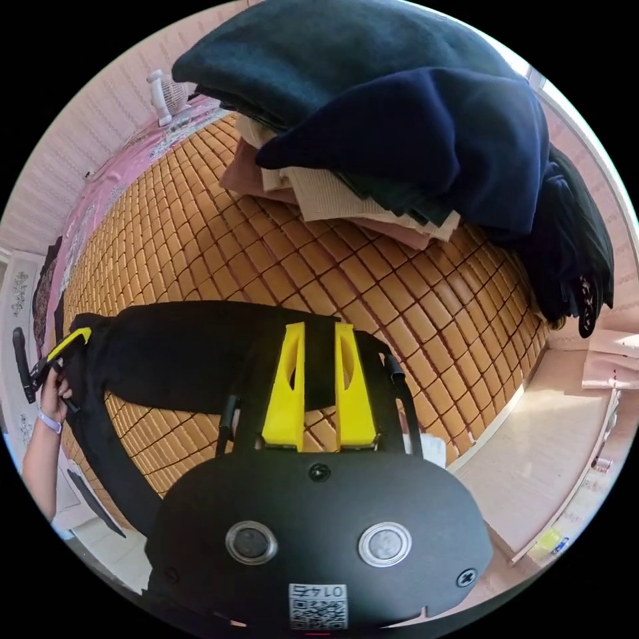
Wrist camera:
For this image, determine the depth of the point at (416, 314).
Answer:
Around 0.184 m
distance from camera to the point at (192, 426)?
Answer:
Around 0.178 m
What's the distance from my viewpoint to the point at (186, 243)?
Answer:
Around 0.203 m
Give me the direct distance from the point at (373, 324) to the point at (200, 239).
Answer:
Around 0.241 m
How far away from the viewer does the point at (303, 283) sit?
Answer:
Around 0.192 m
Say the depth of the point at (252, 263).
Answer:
Around 0.196 m
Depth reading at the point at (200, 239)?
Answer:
Around 0.203 m
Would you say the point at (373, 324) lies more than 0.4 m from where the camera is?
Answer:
No
